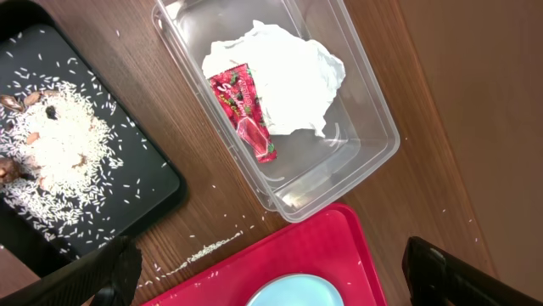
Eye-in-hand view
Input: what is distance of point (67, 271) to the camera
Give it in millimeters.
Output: 67
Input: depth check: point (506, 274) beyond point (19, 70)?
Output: yes
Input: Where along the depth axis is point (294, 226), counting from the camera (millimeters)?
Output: 433
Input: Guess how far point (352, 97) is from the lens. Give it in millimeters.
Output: 404
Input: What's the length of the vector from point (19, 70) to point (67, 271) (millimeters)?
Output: 366
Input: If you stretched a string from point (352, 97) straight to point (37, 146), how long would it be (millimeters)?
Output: 412
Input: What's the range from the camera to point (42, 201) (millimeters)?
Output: 330
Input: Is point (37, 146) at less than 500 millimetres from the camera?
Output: yes
